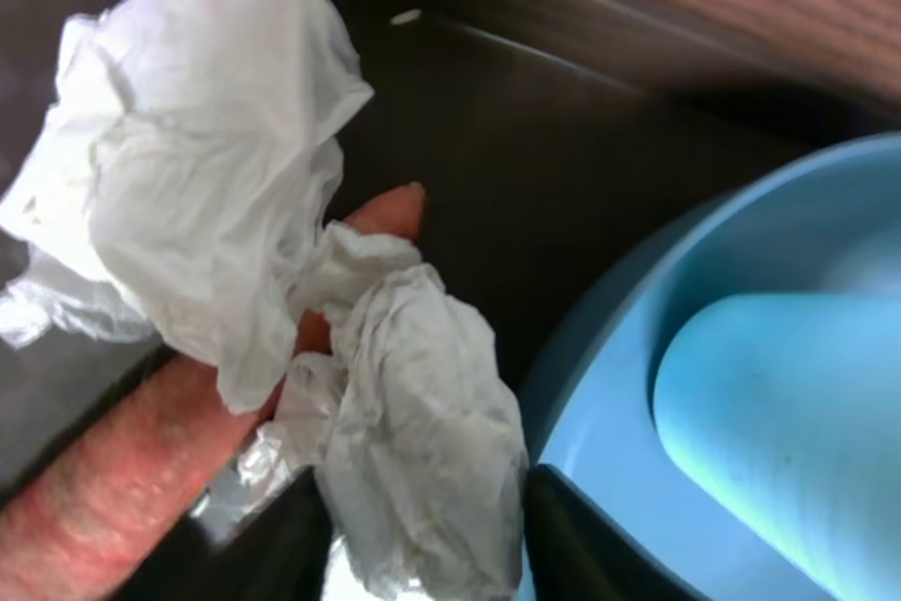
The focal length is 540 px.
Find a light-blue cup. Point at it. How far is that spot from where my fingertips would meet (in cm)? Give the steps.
Where the fingertips would meet: pixel (415, 493), depth: about 9.5 cm
Light-blue cup: pixel (805, 383), depth: about 10.8 cm
Ahead = object depth - fingertip depth = 10.8 - 9.5 = 1.3 cm
Right of the fingertips: about 7.8 cm
Down from the fingertips: about -1.7 cm
Distance = sqrt(ahead^2 + right^2 + down^2) = sqrt(1.3^2 + 7.8^2 + (-1.7)^2) = 8.1 cm
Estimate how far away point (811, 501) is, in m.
0.102
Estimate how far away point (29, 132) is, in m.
0.113
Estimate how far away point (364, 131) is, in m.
0.131
